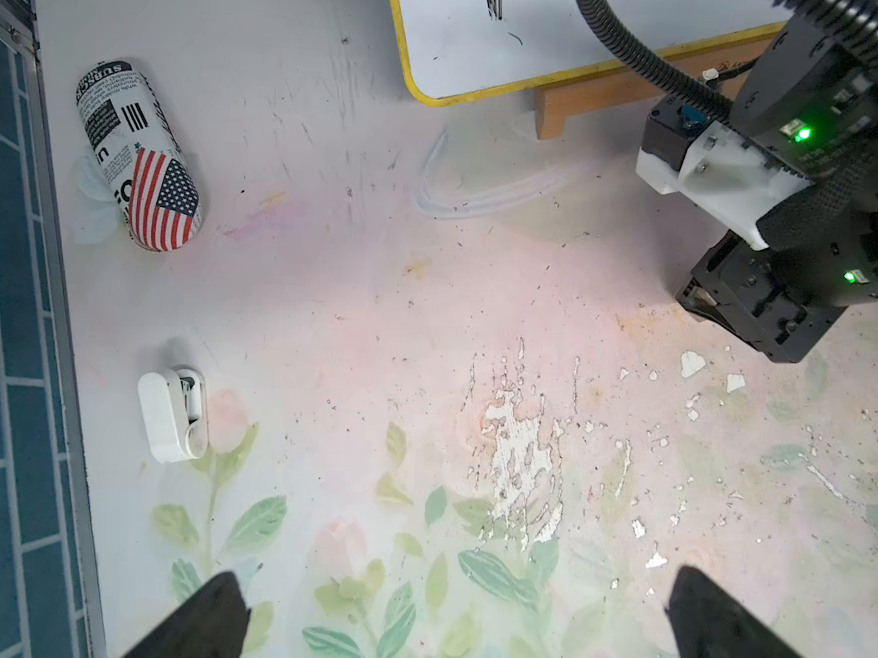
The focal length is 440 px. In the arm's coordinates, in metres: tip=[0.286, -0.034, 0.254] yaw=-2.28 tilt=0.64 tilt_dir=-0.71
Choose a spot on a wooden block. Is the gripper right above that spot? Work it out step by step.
Wooden block: pixel (601, 91)
Where the gripper would land: (455, 455)
Error right in the picture ≈ 0.107 m
Error up in the picture ≈ 0.247 m
Picture right, in the arm's axes = (cos(yaw), sin(yaw)) = (cos(-2.28), sin(-2.28)) = (-0.651, -0.759)
Picture up, in the arm's axes = (-sin(yaw), cos(yaw)) = (0.759, -0.651)
Move = error right × picture right + error up × picture up = 0.107 × (-0.651, -0.759) + 0.247 × (0.759, -0.651) = (0.118, -0.242) m
New position = tip + move = (0.286, -0.034) + (0.118, -0.242) = (0.404, -0.276) m
Length of the move = √(0.118² + (-0.242)²) = 0.269 m
Lined up (within 0.02 m)? 0.269 ≥ 0.02, so no
